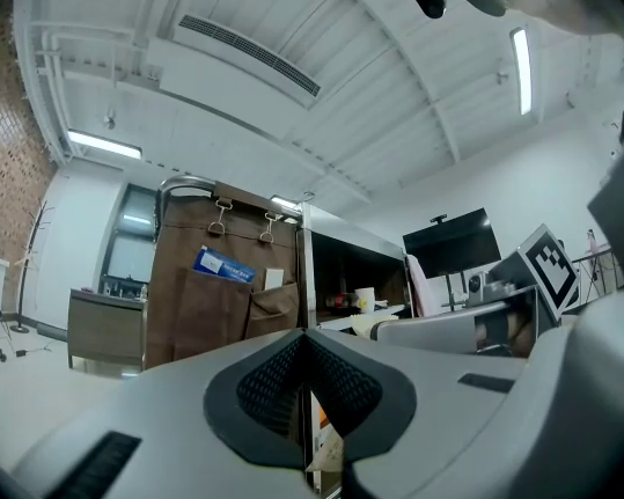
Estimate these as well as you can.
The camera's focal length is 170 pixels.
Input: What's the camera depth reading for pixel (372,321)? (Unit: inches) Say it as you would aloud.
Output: six inches
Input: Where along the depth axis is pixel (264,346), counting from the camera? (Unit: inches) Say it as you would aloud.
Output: three inches
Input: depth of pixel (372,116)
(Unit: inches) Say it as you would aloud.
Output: seventy-eight inches
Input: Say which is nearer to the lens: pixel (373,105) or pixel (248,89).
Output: pixel (248,89)
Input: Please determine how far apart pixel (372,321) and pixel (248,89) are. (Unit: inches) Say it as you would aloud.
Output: seventy-seven inches
